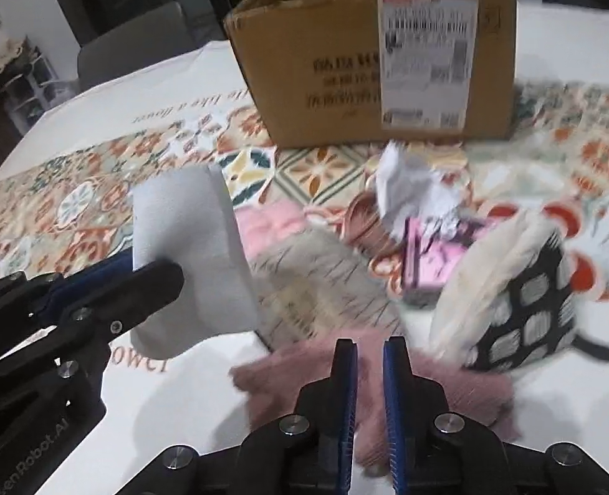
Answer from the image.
Prompt: For this image, determine the depth of the pink printed tissue pack near [432, 262]. In centimeters, please. Use a full sentence.
Response: The pink printed tissue pack near [432, 262] is at a depth of 22.8 centimeters.

Prompt: How far away does the cream-lined black patterned pouch near [519, 312] sit from the point where this was shot (centimeters)? Use a full sentence.
Response: From where the picture was taken, the cream-lined black patterned pouch near [519, 312] is about 17.0 centimeters away.

Prompt: Which sits in front relative to the camera, the crumpled tissue near [407, 187] or the dusty-pink fluffy towel near [288, 374]? Use a full sentence.
Response: Looking at the crumpled tissue near [407, 187] and the dusty-pink fluffy towel near [288, 374], the camera sits closer to the dusty-pink fluffy towel.

Prompt: depth of pixel [110, 451]
In centimeters, please. Tell me briefly.
Response: The scene depth at pixel [110, 451] is 24.3 centimeters.

